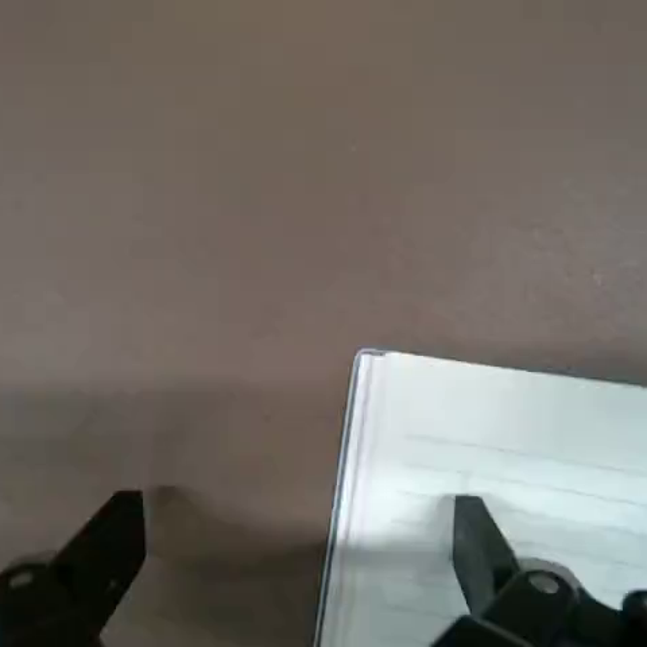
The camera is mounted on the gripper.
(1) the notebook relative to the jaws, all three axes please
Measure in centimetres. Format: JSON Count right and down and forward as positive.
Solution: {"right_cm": 8.8, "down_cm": -1.1, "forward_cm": -1.3}
